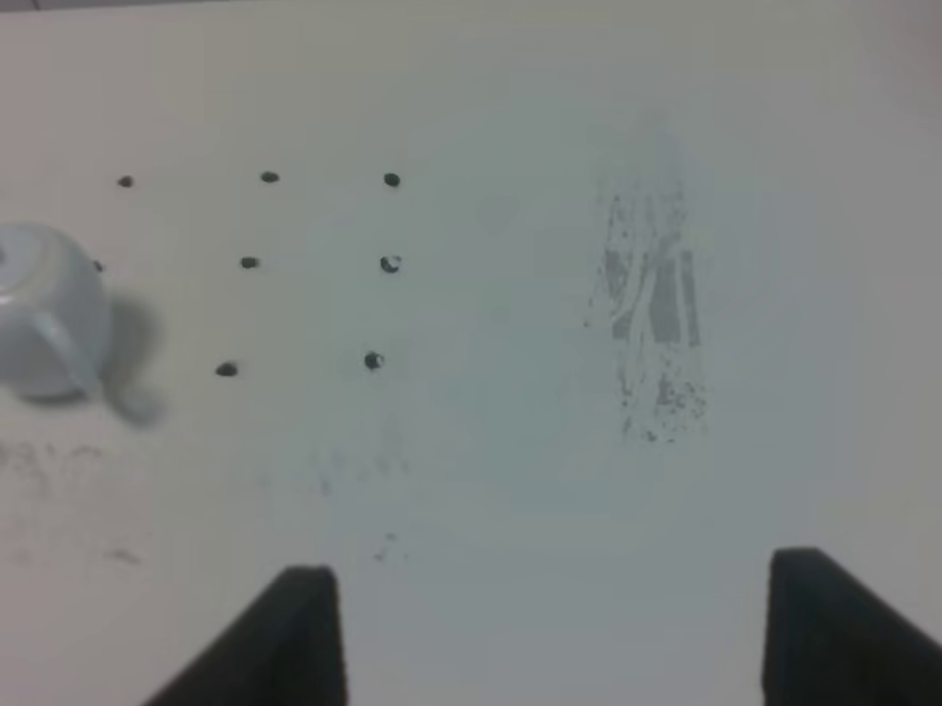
Question: What's the forward offset of the cup seen at (54, 305) from the fingertips along the tool axis?
Answer: 30.6 centimeters.

Question: From the wrist camera, does the cup seen at (54, 305) show up left or right of the gripper?
Answer: Left.

